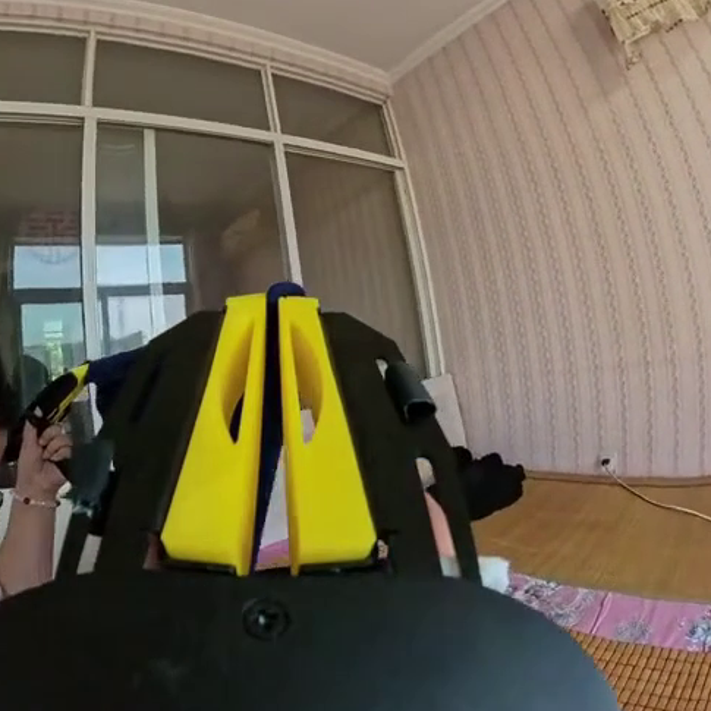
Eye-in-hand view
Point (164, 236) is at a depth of 1.532 m.
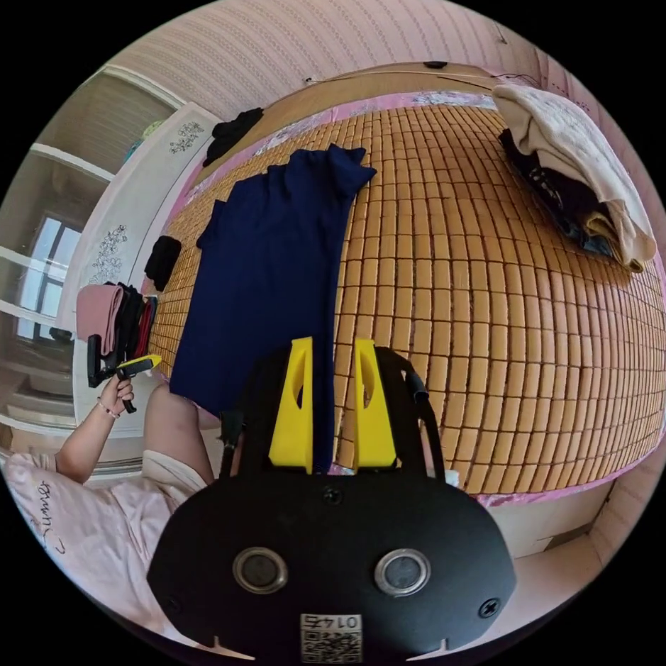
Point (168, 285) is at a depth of 0.576 m.
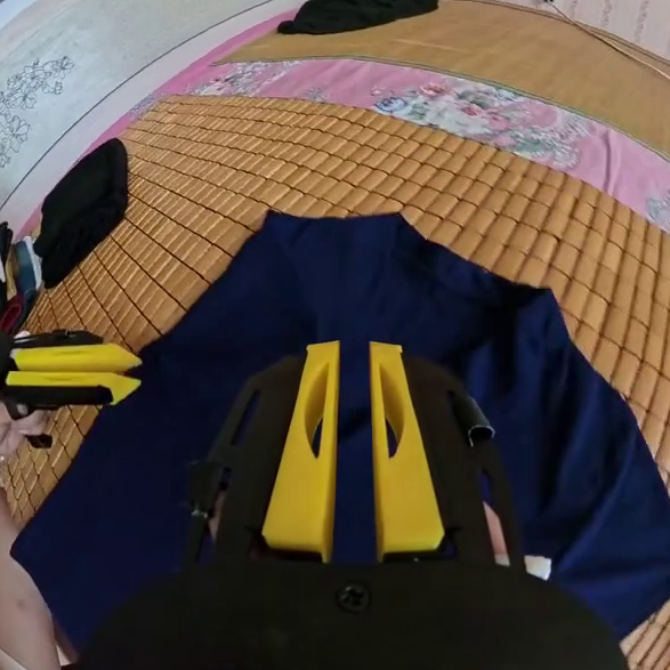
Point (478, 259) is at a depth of 0.273 m.
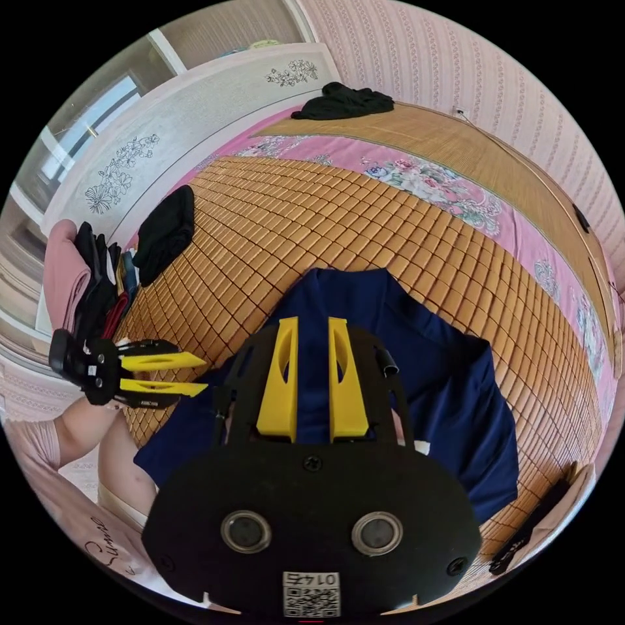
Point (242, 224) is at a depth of 0.344 m.
